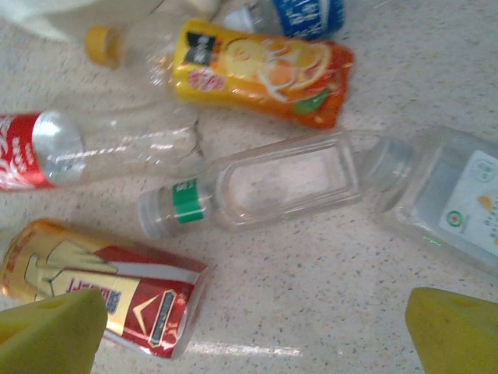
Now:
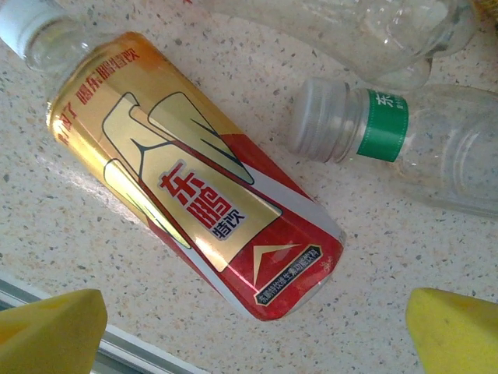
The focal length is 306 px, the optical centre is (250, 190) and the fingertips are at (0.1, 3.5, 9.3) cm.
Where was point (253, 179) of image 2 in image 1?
[117, 268]
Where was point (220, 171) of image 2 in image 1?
[96, 272]
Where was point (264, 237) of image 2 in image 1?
[136, 300]
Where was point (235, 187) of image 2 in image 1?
[107, 278]
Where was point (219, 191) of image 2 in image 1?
[99, 284]
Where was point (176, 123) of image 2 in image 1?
[63, 258]
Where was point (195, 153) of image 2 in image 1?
[79, 269]
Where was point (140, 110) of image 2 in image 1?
[41, 261]
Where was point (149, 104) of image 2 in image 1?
[45, 255]
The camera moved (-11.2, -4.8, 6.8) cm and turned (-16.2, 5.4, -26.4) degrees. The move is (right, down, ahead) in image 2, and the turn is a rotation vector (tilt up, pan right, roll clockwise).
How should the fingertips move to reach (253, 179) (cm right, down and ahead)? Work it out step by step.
Same point in image 1: (117, 268)
Lens distortion: small
Without the rotation = (117, 268) rotated by (16.2, -5.4, 26.4) degrees = (80, 108)
Parallax in x = 80 - 253 = -173 px
Pixels from centre = 80 - 250 = -170 px
Depth = (focal length * move right - pixels from centre * move ahead) / parallax = (306 * (-11.2) - (-170) * 6.8) / (-173) = (-3427.2 - (-1156)) / (-173) = -2271.2 / (-173) = 13.1 cm
Right of the camera = (x - centre x) * depth / focal length = (253 - 250) * 13.1 / 306 = 0.1 cm
Down from the camera = (y - centre y) * depth / focal length = (179 - 190) * 13.1 / 306 = -0.5 cm
From the fingertips = (right, down, depth) - fingertips = (0.1, -0.5, 13.1) - (0.1, 3.5, 9.3) = (0.0, -4.0, 3.8) cm
Would the fingertips close on that exact spot? no
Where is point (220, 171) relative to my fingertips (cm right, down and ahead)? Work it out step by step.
Same point in image 1: (96, 272)
Lens distortion: small
Without the rotation = (96, 272) rotated by (16.2, -5.4, 26.4) degrees = (57, 101)
Parallax in x = 57 - 220 = -163 px
Pixels from centre = 57 - 250 = -193 px
Depth = (focal length * move right - pixels from centre * move ahead) / parallax = (306 * (-11.2) - (-193) * 6.8) / (-163) = (-3427.2 - (-1312.4)) / (-163) = -2114.8 / (-163) = 13.0 cm
Right of the camera = (x - centre x) * depth / focal length = (220 - 250) * 13.0 / 306 = -1.3 cm
Down from the camera = (y - centre y) * depth / focal length = (171 - 190) * 13.0 / 306 = -0.8 cm
From the fingertips = (right, down, depth) - fingertips = (-1.3, -0.8, 13.0) - (0.1, 3.5, 9.3) = (-1.4, -4.3, 3.7) cm
Would the fingertips close on that exact spot? no
